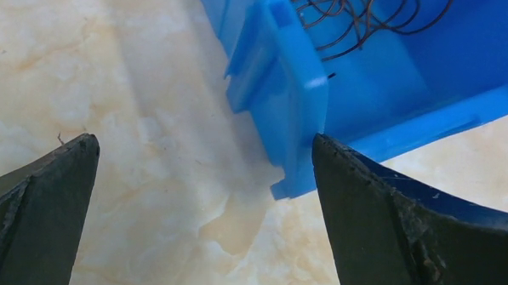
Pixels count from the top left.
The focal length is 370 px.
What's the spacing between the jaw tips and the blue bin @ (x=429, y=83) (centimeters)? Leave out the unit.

19.2

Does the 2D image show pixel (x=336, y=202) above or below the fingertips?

below

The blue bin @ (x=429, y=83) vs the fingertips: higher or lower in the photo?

higher

